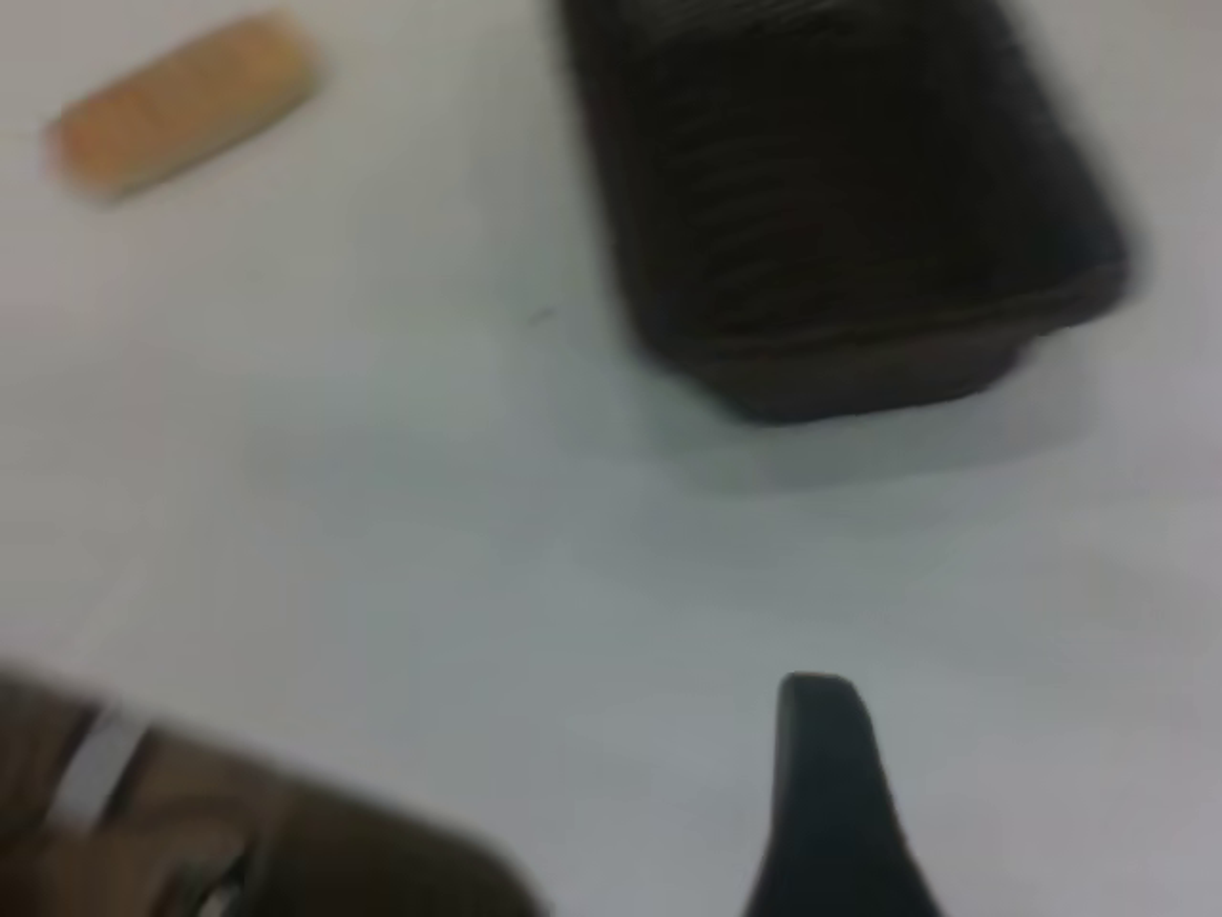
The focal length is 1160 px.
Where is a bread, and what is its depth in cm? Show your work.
Location: (226, 85)
Opposite edges: (60, 169), (309, 44)
Apparent span = √((309 - 60)² + (169 - 44)²) = 279 px
Actual span ≈ 15.0 cm
Distance from the camera = focal length × actual span / apparent span = 1160 × 15.0 / 279 = 62.4 cm
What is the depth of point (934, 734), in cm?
44.3
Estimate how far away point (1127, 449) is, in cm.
49.7
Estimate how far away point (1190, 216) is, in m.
0.557
